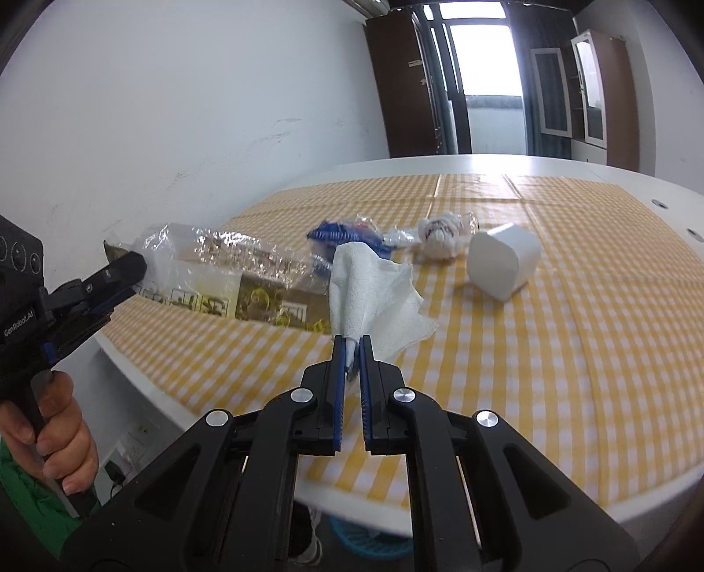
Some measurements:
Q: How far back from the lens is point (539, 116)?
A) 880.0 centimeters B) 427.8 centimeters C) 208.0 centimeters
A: C
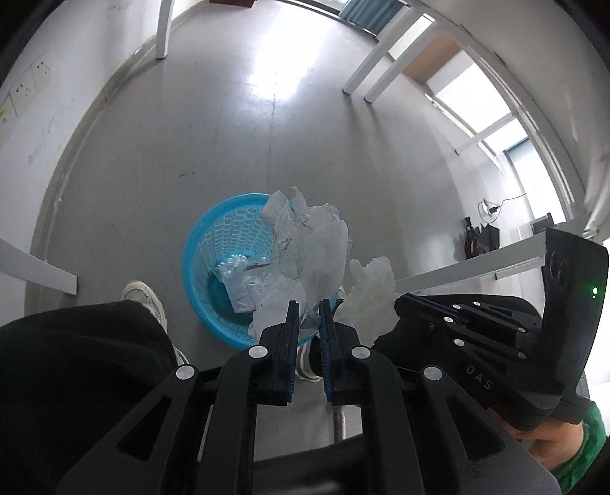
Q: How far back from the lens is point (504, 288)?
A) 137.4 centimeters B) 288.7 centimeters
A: A
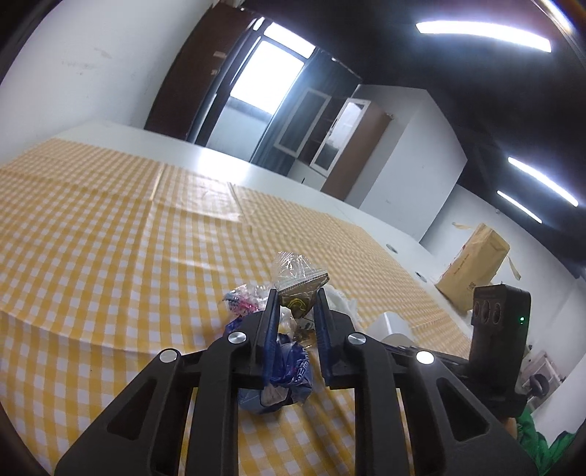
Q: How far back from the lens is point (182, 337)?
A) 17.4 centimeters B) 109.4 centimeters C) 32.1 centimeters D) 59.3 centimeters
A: A
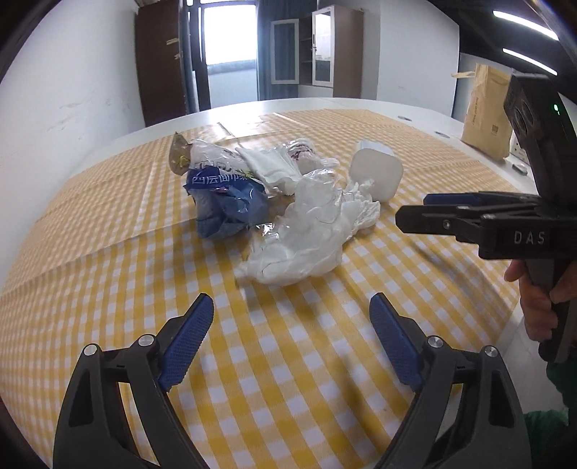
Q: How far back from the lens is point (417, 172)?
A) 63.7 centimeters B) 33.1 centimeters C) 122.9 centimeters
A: B
